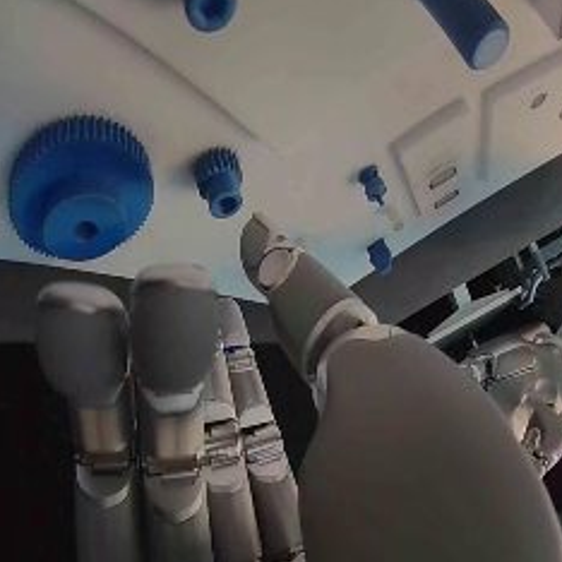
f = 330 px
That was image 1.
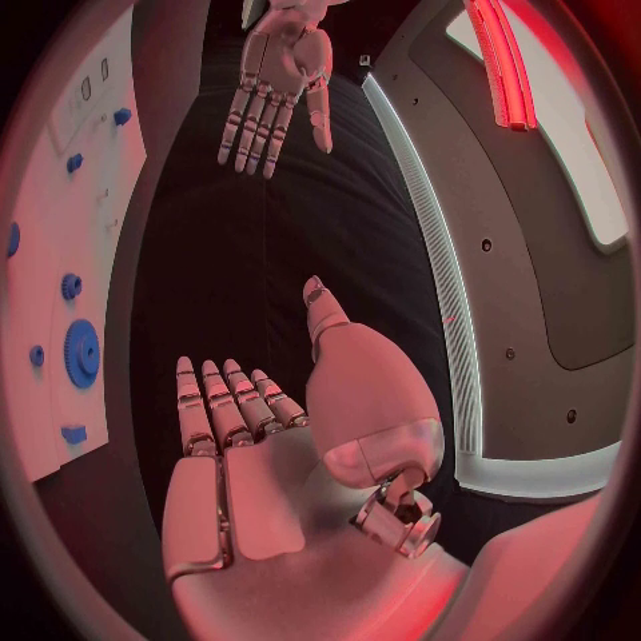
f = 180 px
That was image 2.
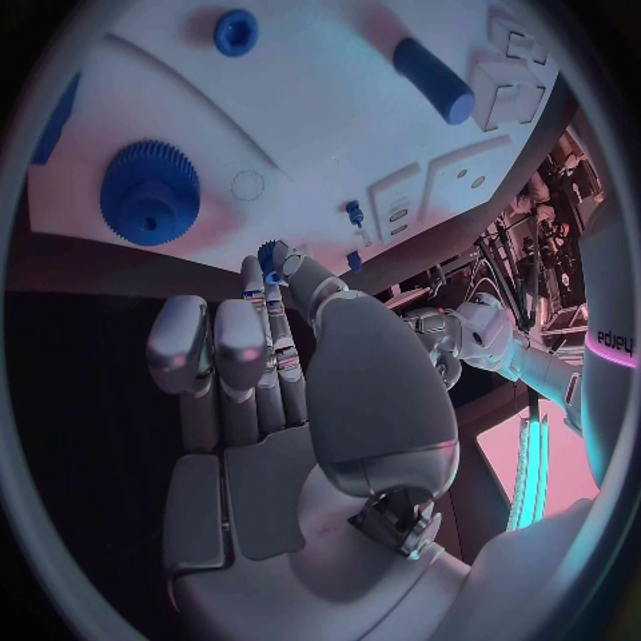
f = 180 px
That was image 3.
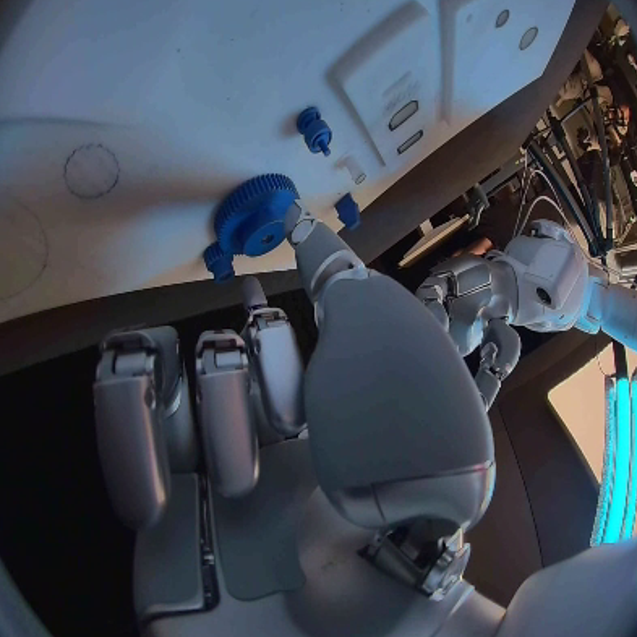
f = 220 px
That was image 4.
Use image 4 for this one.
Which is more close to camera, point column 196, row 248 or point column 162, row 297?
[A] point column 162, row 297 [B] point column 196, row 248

B

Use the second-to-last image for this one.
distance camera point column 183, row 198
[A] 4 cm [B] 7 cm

B

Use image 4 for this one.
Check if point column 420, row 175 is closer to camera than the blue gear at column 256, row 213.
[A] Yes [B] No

B

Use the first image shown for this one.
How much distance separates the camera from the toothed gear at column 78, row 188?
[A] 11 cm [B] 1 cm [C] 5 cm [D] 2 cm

A

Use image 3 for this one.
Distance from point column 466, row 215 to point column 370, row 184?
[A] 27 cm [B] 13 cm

A

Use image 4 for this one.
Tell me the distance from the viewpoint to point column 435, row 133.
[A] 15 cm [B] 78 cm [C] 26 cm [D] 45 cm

A

